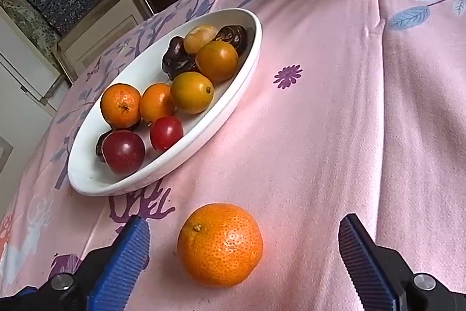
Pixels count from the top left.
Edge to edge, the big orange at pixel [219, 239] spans 4.2 centimeters.
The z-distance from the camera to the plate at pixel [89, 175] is 30.0 centimeters.
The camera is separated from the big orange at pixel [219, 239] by 14.6 centimeters.
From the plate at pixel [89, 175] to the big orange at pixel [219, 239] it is 21.5 centimeters.
